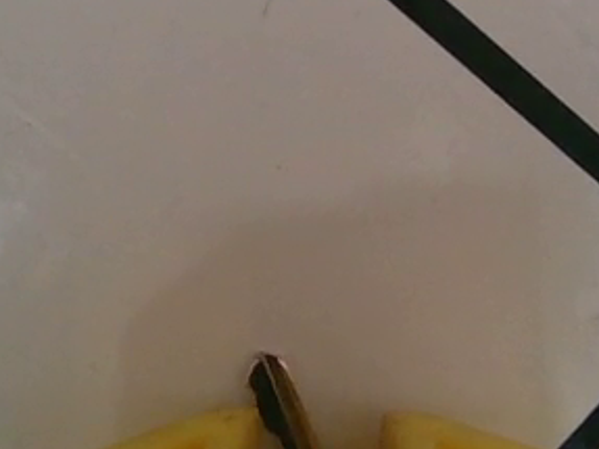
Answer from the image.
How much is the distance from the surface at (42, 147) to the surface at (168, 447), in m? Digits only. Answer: 0.033
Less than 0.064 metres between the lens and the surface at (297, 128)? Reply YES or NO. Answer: NO
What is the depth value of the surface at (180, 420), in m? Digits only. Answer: 0.087
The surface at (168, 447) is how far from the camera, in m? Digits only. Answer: 0.082
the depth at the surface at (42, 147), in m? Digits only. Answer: 0.087
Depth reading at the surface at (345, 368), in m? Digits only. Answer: 0.093
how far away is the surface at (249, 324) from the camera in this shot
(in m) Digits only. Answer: 0.092
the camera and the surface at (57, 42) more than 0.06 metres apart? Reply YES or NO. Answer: YES
